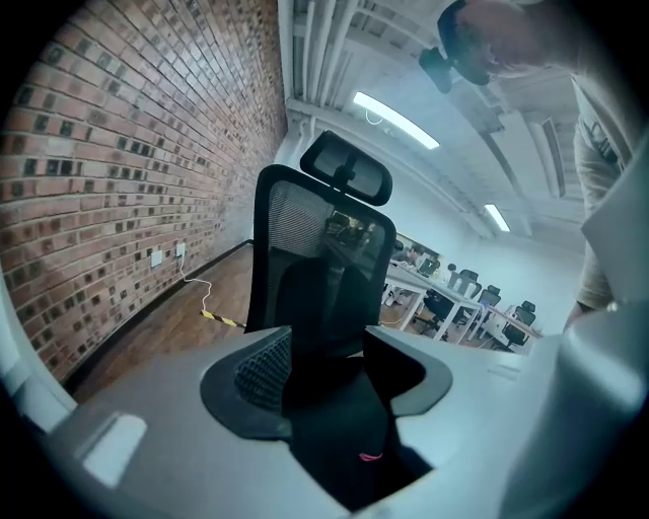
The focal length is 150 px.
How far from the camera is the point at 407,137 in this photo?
78.44 inches

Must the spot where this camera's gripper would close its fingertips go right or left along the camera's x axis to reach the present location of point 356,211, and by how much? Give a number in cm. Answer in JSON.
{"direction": "right", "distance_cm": 9.3}

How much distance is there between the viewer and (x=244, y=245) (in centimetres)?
251.7

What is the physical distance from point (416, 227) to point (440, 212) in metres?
0.84

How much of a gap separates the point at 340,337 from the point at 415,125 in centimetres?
210.0

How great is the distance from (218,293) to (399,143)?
10.619 feet

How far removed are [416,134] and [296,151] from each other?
5.922 feet

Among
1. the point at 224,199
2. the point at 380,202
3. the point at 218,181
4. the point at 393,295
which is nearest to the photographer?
the point at 380,202

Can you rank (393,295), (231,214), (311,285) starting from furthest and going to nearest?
(393,295) → (231,214) → (311,285)

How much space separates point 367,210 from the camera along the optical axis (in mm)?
521

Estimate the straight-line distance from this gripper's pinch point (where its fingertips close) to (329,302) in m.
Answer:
0.31

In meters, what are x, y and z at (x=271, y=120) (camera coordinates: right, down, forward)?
(-0.691, -1.700, 1.467)

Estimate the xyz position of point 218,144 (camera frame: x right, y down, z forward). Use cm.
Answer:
(-80.8, -83.7, 84.6)

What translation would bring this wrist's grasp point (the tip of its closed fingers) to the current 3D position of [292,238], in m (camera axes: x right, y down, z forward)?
(-0.093, -0.097, 0.264)

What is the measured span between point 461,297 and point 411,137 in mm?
2520

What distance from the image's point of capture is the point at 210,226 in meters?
1.23

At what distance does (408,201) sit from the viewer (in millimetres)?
3001

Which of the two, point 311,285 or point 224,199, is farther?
point 224,199

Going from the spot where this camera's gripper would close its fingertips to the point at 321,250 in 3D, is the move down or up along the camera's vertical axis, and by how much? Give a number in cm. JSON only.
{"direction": "up", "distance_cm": 6.8}

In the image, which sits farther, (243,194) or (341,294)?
(243,194)

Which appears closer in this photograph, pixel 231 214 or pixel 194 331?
pixel 194 331

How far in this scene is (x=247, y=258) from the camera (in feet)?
6.92

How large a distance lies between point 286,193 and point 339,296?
318mm

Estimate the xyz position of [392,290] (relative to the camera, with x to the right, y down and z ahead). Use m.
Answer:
(1.096, 0.571, 2.374)

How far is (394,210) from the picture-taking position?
303.4cm

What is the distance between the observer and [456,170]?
2219 mm

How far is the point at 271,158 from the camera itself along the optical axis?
7.178 ft
